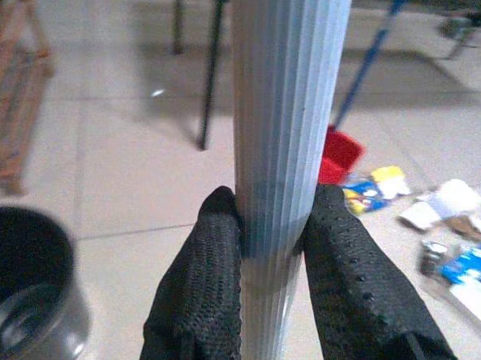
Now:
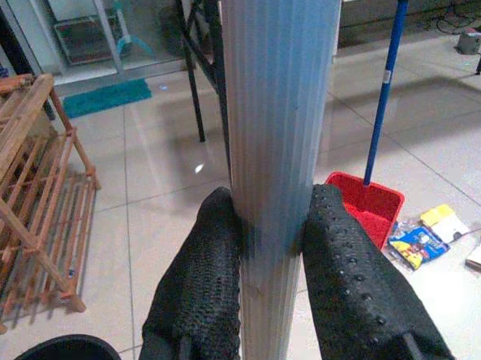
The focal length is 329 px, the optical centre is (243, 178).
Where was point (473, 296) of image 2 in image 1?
[398, 246]
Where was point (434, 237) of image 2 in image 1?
[377, 192]
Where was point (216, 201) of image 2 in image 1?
on the gripper
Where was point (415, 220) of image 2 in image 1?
[367, 174]
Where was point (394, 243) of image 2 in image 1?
[345, 190]
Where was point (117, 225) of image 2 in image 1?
[69, 118]
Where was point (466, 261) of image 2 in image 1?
[398, 217]
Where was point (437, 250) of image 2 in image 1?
[377, 204]
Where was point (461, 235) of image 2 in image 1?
[401, 195]
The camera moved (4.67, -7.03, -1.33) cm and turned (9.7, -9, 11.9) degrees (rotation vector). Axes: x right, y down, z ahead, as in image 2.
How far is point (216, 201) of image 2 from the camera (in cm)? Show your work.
Same point in image 1: it moves with the camera, so can't triangulate
Estimated depth ≈ 8.8 cm
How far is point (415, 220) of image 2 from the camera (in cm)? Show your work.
Same point in image 1: (367, 174)
Lens distortion: small
Corrected for the turn = (367, 174) rotated by (-9.7, 9, -11.9) degrees = (433, 198)
Parallax in y = 198 − 220 = -22 px
Pixels from centre = 198 − 178 = 20 px
Depth = (focal length × move down − pixels from centre × move ahead) / parallax = (329 × (-7.03) − 20 × (-1.33)) / (-22) = (-2312.87 − (-26.6)) / (-22) = -2286.27 / (-22) = 103.9 cm
